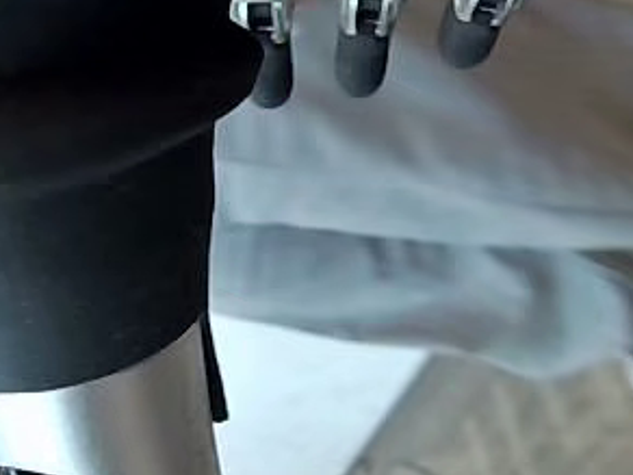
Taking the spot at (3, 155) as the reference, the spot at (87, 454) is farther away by 1.3 in.
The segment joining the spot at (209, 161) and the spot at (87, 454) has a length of 1.7 in.
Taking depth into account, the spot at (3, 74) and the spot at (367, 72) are 5.0 in apart.
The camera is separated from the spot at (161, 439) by 3.5 in.
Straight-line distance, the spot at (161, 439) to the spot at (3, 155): 1.9 in.
